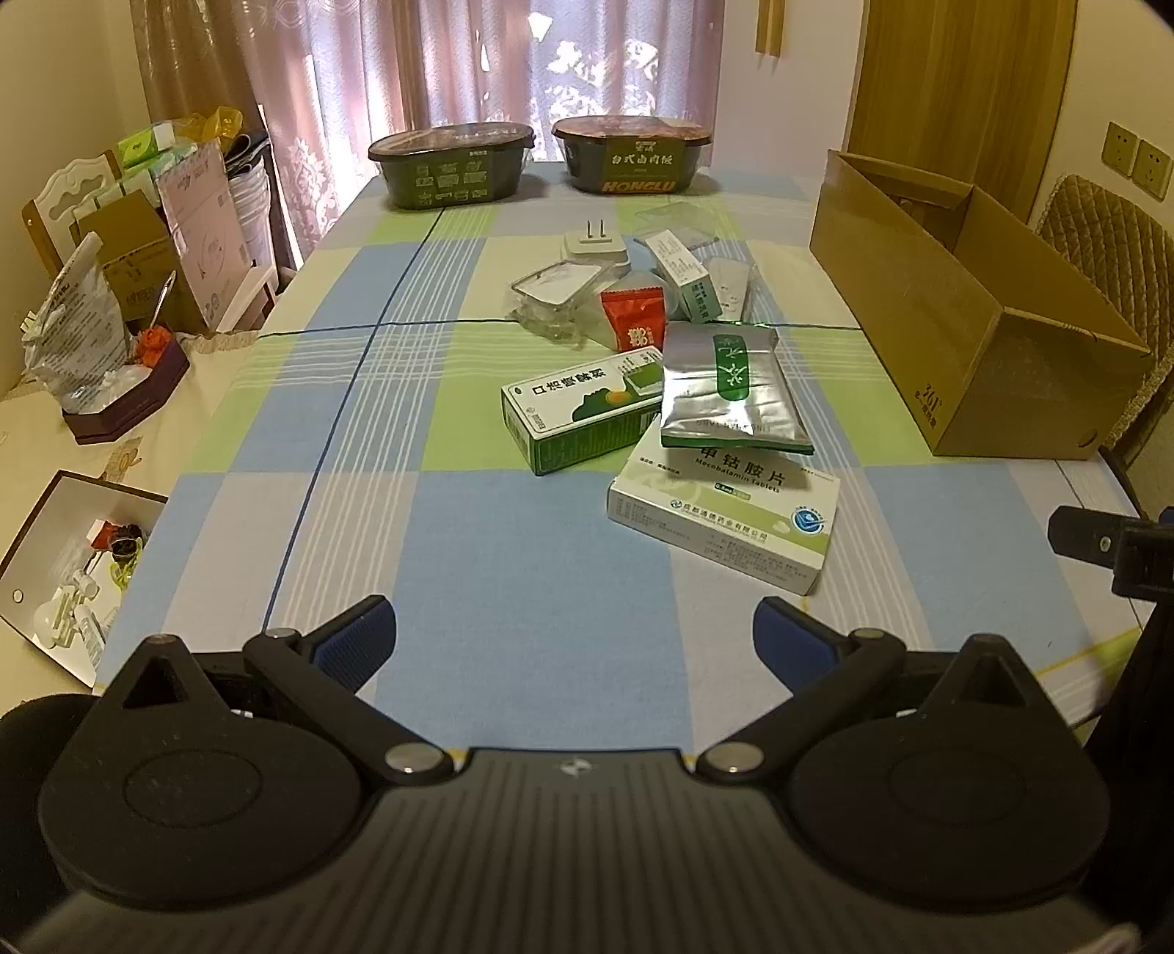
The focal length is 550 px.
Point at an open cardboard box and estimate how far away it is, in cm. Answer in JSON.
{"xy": [969, 316], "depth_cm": 28.3}
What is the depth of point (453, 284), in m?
0.489
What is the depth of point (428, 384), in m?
0.392
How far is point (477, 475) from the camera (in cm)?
33.2
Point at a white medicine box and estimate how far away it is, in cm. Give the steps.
Location: (723, 518)
Endpoints: (627, 460), (830, 541)
Apparent size = sqrt((830 - 627)^2 + (541 - 460)^2) = 219 px
Actual size ≈ 12.0 cm
Distance = focal length * actual size / apparent size = 550 * 12.0 / 219 = 30.1 cm
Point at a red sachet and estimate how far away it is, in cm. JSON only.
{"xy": [635, 320], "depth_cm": 39.4}
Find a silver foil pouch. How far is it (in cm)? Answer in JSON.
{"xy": [727, 390], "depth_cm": 28.7}
